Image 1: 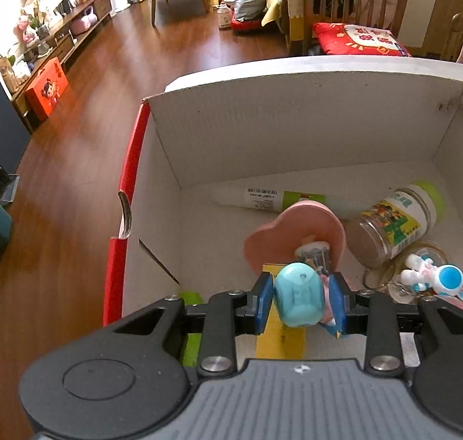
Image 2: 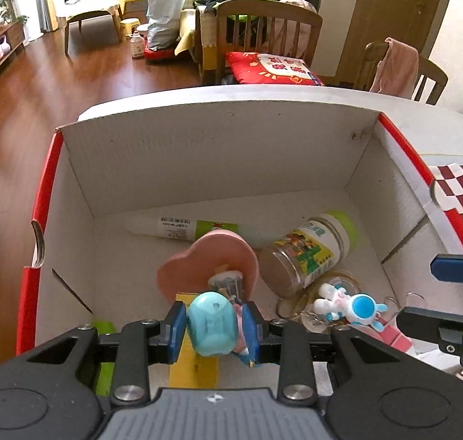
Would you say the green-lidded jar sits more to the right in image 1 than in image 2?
yes
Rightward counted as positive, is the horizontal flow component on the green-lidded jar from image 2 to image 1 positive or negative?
positive
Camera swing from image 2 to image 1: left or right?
left
